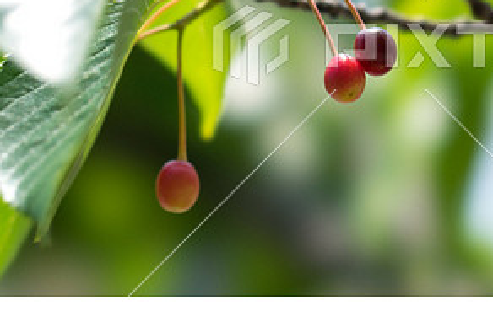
I need the width of the cherry stem at x=181, y=101. (in metres) 0.001
distance camera the green leaf at x=193, y=34
(in metres) 0.269
Estimate the camera's range to the cherry stem at x=181, y=101. (in metres) 0.240
